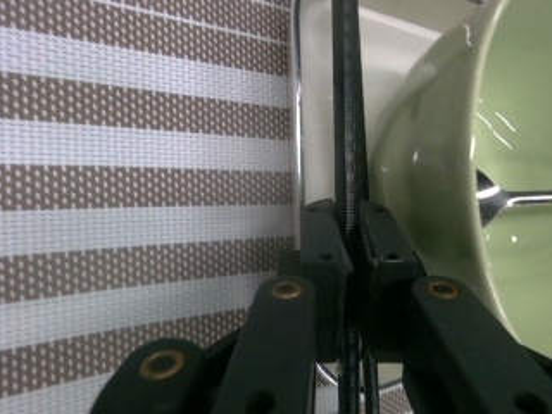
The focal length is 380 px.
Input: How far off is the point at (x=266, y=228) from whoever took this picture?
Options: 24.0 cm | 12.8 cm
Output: 12.8 cm
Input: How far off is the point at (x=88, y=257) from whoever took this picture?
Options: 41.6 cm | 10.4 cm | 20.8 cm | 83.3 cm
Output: 10.4 cm
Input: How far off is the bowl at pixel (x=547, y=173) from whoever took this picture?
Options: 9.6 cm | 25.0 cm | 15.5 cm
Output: 15.5 cm
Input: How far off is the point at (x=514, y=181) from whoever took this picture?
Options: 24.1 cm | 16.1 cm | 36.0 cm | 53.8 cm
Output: 16.1 cm
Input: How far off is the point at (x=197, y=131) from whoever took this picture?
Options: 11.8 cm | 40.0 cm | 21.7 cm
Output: 11.8 cm
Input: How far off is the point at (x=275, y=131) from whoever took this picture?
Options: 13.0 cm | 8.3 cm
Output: 13.0 cm
